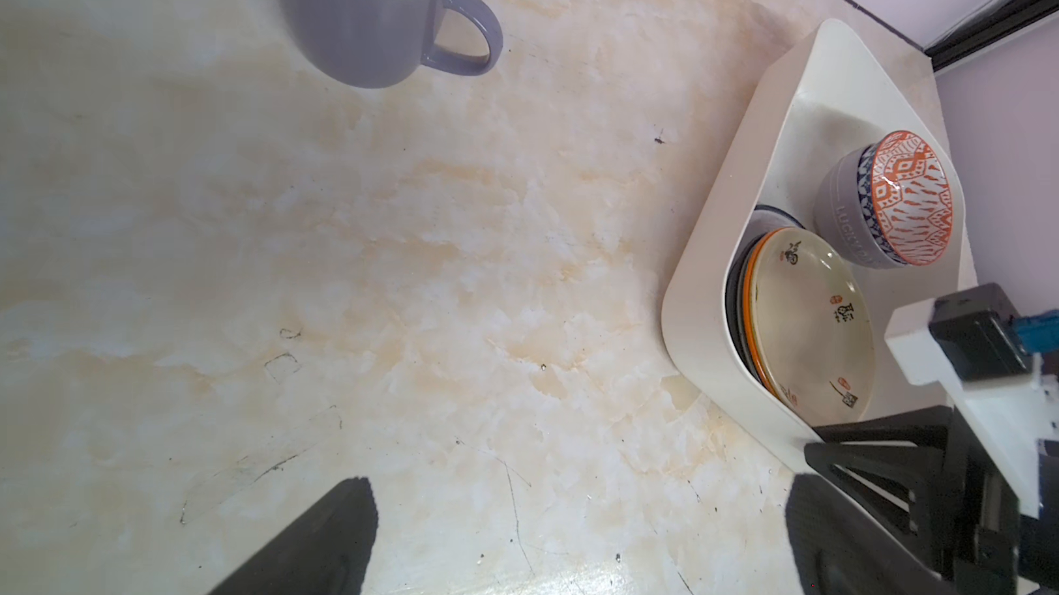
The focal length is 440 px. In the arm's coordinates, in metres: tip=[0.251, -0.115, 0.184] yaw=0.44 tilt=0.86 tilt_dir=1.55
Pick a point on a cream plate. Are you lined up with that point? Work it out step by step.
Cream plate: pixel (812, 320)
Going straight down, the gripper lands at: (428, 440)
Gap right in the image ≈ 0.308 m
Gap up in the image ≈ 0.077 m
Image right, in the arm's axes = (cos(yaw), sin(yaw)) = (cos(0.44), sin(0.44)) = (0.905, 0.426)
Image up, in the arm's axes = (-sin(yaw), cos(yaw)) = (-0.426, 0.905)
Move = gap right × image right + gap up × image up = 0.308 × (0.905, 0.426) + 0.077 × (-0.426, 0.905) = (0.246, 0.201) m
New position = tip + move = (0.251, -0.115) + (0.246, 0.201) = (0.497, 0.086) m
Distance to move = √(0.246² + 0.201²) = 0.318 m
Lined up (within 0.02 m)? 0.318 ≥ 0.02, so no
